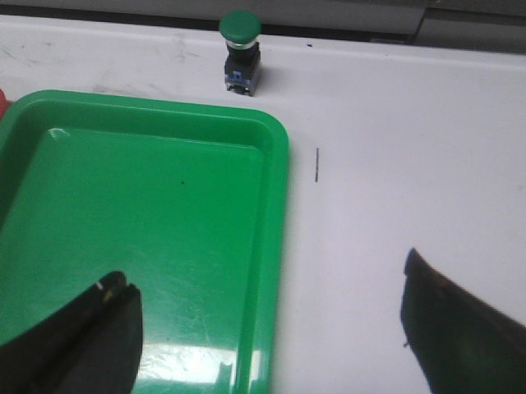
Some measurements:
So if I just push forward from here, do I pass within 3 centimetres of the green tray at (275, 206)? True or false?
False.
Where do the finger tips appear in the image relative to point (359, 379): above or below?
Above.
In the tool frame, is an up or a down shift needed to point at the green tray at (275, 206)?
down
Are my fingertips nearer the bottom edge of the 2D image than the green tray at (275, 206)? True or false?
True.
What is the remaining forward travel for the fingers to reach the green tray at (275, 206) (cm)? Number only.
20.9
